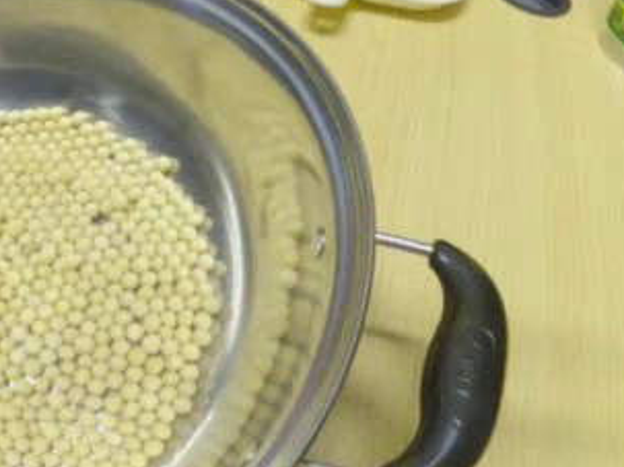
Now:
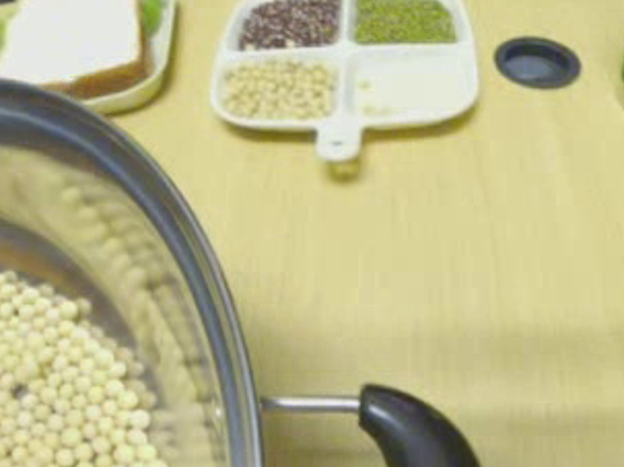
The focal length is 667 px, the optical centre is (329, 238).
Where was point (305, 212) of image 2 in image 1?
hidden
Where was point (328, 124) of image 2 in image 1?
out of view
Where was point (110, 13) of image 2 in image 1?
out of view
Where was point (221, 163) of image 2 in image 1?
out of view
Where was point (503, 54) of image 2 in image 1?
out of view
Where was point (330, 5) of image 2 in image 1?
out of view
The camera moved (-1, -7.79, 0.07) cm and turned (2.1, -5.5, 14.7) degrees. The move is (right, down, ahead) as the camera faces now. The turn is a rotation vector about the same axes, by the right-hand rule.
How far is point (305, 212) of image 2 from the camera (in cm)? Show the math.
Match in image 1: hidden, so can't triangulate
Estimated depth ≈ 34.2 cm
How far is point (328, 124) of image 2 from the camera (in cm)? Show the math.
Match in image 1: out of view, so can't triangulate
Estimated depth ≈ 35.4 cm
